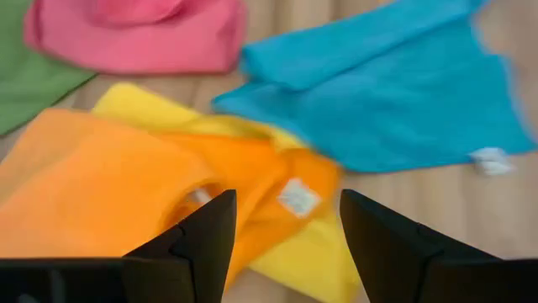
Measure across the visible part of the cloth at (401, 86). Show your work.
Physical size ≈ 26.5 cm
Edges: (240, 116), (508, 67)
Size in the image = √((508 - 240)² + (116 - 67)²) = 272 px
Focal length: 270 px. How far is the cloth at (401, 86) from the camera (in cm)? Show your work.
Distance from the camera = focal length · physical size / size in the image = 270 · 26.5 / 272 = 26.3 cm
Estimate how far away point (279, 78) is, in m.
0.264
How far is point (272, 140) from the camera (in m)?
0.238
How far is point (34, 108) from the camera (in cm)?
30.3
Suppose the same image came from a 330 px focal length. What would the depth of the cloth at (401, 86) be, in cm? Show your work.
Distance from the camera = focal length · physical size / size in the image = 330 · 26.5 / 272 = 32.2 cm
